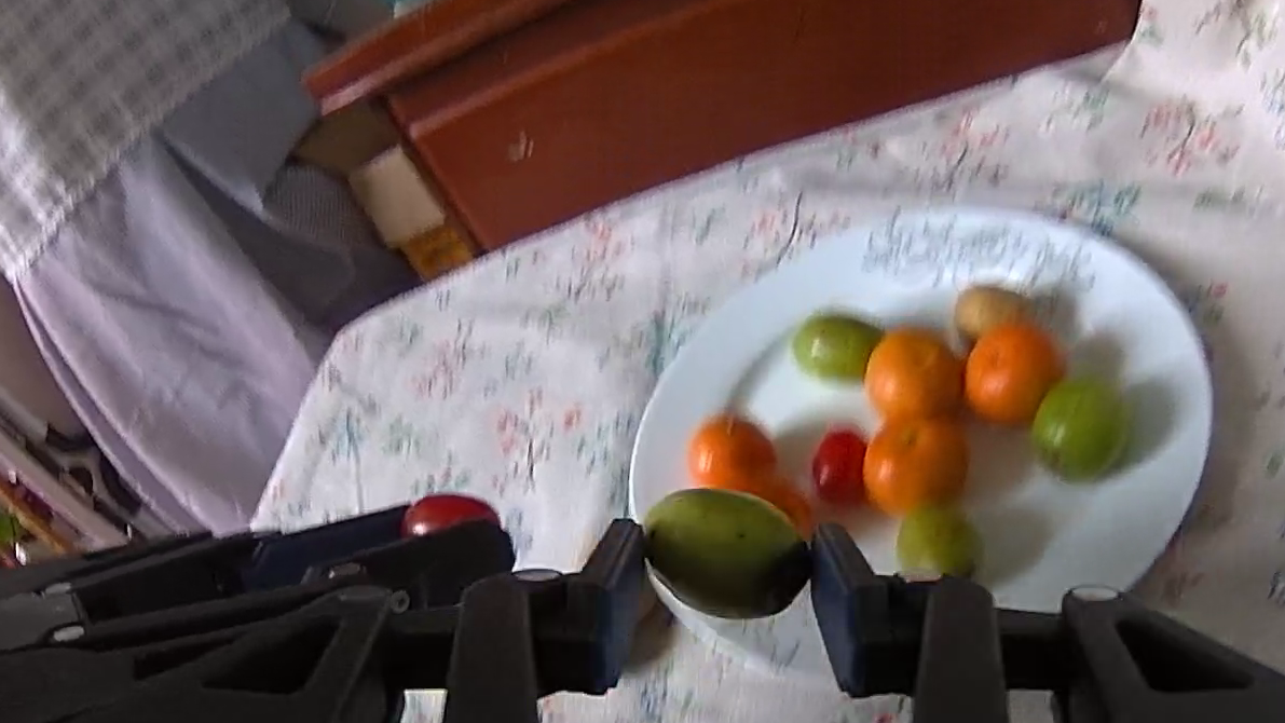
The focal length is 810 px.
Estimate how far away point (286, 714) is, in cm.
5.9
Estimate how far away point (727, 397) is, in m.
0.309
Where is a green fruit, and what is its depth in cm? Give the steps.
Pixel: (730, 553)
Edge pixels: (727, 491), (727, 617)
Size in pixels = 617 − 491 = 126 px
True size ≈ 2.3 cm
Depth = focal length × true size ÷ size in pixels = 810 × 2.3 ÷ 126 = 14.8 cm
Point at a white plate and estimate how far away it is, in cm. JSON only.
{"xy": [1054, 533], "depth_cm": 21.6}
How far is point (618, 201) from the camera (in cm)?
44.4
